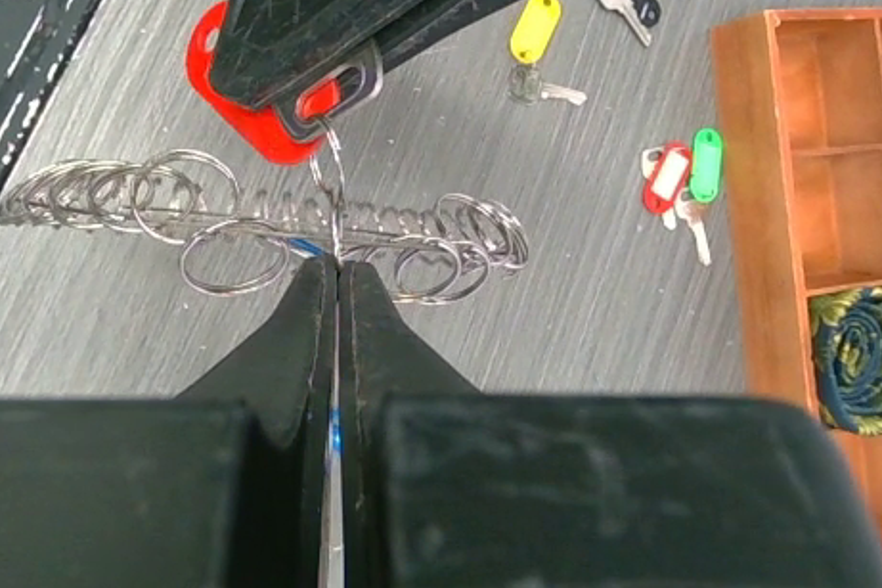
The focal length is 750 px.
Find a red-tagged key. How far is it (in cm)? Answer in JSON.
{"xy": [672, 173], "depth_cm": 47.7}
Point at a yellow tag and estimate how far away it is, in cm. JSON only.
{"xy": [540, 16], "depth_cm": 45.8}
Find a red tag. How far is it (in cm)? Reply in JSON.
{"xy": [264, 131], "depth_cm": 15.5}
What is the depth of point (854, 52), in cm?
48.8
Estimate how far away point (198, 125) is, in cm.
40.2
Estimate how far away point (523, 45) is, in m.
0.454
